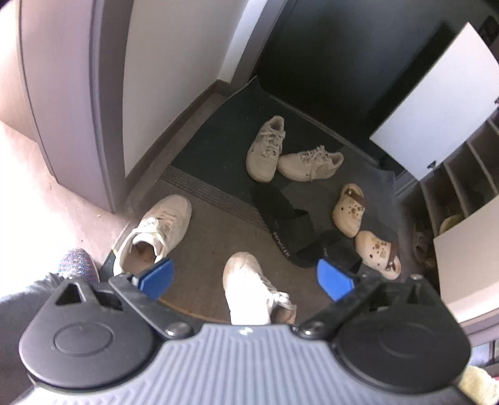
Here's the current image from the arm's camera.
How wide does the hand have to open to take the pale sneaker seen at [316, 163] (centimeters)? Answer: 11.0 cm.
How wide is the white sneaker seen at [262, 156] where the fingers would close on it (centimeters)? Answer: 10.3 cm.
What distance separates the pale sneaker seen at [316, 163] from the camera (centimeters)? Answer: 80.3 cm.
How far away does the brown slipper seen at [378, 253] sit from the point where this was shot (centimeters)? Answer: 71.1 cm.
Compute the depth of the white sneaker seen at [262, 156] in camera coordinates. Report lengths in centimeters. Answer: 74.8 cm.
